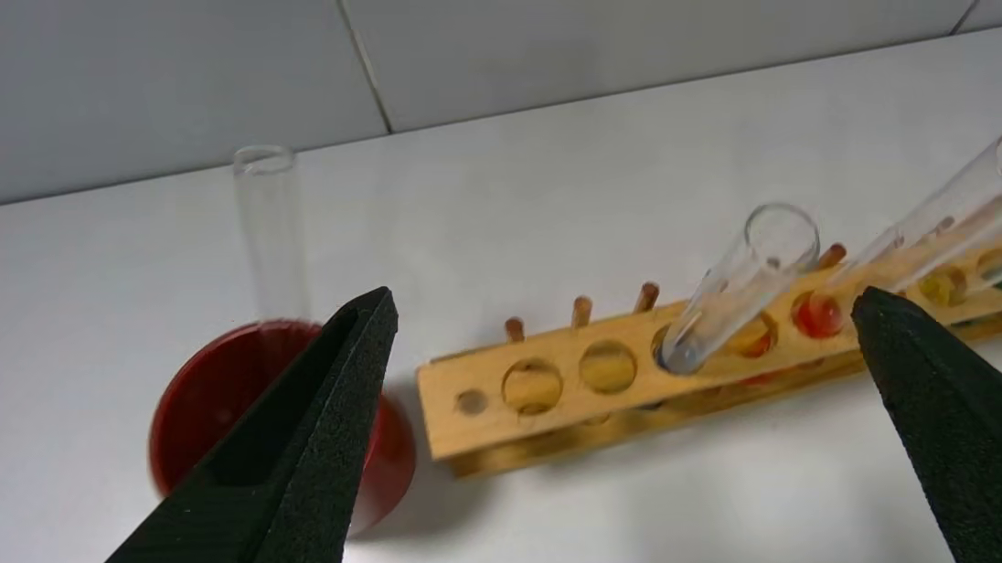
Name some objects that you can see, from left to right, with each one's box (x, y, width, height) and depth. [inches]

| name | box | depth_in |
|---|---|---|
| red cup | [149, 321, 266, 214] | 9.1 |
| clear test tube | [233, 145, 76, 177] | 14.1 |
| clear test tube | [657, 203, 163, 172] | 5.4 |

